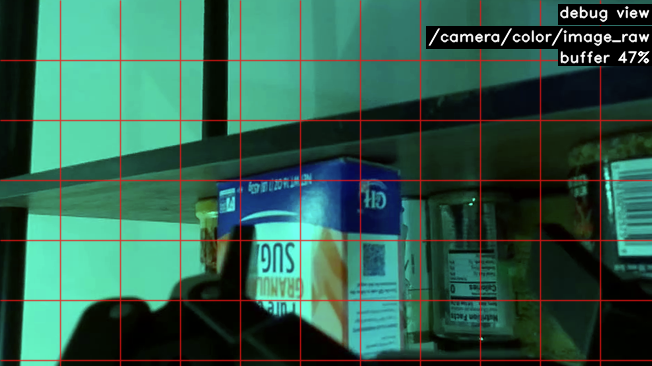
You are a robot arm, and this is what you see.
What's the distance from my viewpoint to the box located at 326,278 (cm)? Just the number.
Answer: 20.8
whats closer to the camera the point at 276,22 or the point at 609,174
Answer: point at 609,174
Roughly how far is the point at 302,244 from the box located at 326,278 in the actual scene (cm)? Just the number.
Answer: 2.0
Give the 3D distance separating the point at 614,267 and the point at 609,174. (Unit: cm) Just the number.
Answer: 3.4
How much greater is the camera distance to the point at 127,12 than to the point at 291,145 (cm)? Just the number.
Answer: 75.3
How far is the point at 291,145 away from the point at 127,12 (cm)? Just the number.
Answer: 89.3
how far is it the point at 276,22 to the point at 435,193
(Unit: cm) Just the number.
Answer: 49.7
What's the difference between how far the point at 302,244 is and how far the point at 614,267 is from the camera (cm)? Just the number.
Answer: 3.3
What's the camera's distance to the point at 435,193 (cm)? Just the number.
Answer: 34.9
